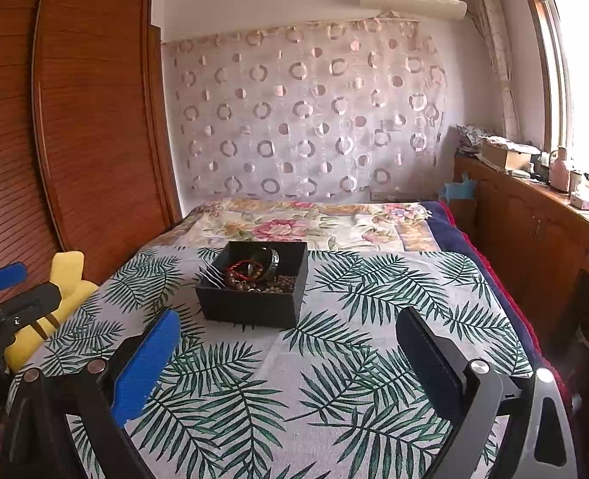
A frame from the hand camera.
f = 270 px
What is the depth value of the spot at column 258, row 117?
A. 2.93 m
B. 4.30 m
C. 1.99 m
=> C. 1.99 m
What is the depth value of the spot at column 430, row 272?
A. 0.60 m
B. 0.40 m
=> B. 0.40 m
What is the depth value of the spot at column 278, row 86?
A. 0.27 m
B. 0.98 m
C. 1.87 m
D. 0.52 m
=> C. 1.87 m
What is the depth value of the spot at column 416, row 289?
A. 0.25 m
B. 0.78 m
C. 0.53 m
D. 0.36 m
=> D. 0.36 m
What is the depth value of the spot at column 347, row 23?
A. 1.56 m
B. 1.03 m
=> A. 1.56 m
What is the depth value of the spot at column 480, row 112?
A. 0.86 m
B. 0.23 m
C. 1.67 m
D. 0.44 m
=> C. 1.67 m
